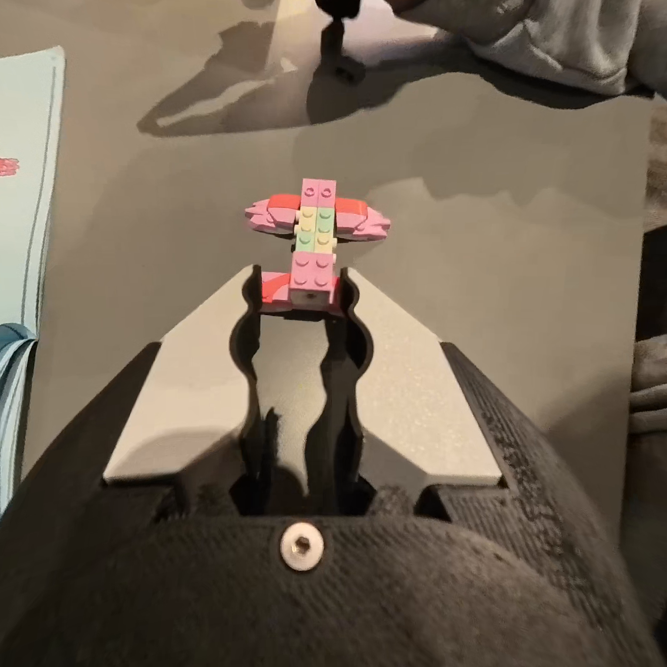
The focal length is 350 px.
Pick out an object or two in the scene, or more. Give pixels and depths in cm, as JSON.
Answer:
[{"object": "lego model", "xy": [315, 224], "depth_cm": 15.5}, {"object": "grey table", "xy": [159, 206], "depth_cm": 17.1}]

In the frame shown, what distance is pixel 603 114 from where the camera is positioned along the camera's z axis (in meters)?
0.21

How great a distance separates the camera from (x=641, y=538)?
0.491 ft

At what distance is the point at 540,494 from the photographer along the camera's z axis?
0.07m

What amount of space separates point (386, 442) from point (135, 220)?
0.551ft

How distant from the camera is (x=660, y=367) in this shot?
15.9 centimetres

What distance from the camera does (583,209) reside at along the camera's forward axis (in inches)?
7.47

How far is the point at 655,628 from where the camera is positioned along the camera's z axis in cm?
14.2

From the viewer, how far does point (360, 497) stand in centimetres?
14.0

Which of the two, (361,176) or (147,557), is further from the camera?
(361,176)

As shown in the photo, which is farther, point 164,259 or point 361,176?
point 361,176

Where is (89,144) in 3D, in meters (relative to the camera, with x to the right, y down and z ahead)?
(-0.139, -0.107, 0.180)

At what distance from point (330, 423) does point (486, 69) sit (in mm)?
233

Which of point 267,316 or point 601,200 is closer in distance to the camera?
point 267,316

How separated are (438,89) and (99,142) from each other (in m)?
0.20

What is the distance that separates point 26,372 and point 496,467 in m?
0.18

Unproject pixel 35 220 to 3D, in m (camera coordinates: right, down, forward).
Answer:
(-0.152, -0.057, 0.161)

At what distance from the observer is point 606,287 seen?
0.579ft
